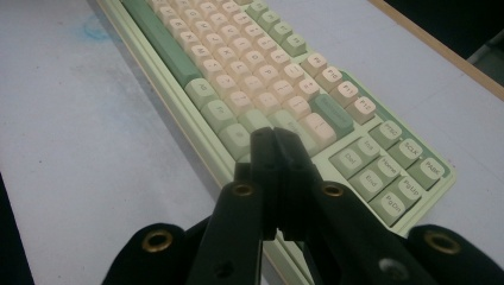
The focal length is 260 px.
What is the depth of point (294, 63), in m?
0.22
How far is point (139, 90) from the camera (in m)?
0.21
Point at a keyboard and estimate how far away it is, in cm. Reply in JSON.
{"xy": [241, 80], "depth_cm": 20.0}
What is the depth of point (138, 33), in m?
0.21
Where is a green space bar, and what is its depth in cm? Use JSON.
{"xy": [184, 70], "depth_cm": 19.2}
